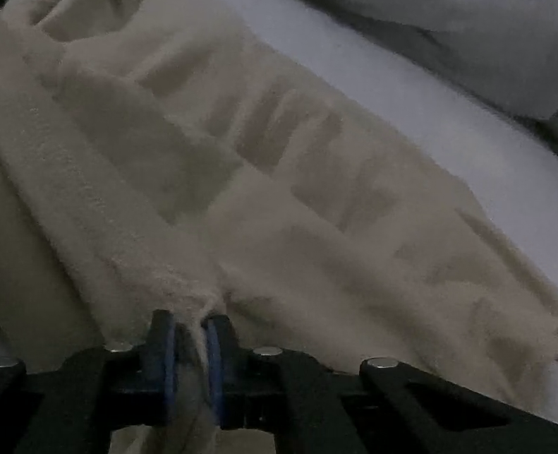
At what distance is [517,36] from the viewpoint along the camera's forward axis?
0.620m

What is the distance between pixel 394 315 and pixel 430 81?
517mm

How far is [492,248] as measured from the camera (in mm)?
311

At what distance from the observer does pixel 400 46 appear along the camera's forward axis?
65.9 cm

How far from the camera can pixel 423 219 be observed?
30.0cm

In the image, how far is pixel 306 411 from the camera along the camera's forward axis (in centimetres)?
7.6

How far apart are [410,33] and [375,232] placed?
457mm

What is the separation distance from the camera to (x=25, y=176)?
136 millimetres

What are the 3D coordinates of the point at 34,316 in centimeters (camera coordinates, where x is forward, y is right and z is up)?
(14.1, -7.0, -2.7)

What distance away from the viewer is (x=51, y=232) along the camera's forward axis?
13.6 centimetres

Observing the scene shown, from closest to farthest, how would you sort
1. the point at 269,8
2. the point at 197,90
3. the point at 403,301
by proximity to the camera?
1. the point at 403,301
2. the point at 197,90
3. the point at 269,8

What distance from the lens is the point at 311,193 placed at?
0.271 metres

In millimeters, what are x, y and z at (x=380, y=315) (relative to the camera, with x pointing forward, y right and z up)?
(213, 42, -36)

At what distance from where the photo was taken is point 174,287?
140 millimetres

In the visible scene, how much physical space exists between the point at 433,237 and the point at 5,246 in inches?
9.00

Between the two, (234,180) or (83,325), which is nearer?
(83,325)

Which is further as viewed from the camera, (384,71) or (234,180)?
(384,71)

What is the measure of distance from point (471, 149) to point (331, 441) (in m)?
0.552

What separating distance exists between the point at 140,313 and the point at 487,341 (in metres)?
0.166

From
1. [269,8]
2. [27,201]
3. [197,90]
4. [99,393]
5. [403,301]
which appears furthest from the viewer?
[269,8]

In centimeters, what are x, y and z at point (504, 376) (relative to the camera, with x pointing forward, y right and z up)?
(22.4, 10.6, -6.9)

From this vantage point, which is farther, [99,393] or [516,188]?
[516,188]

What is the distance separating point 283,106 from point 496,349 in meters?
0.166
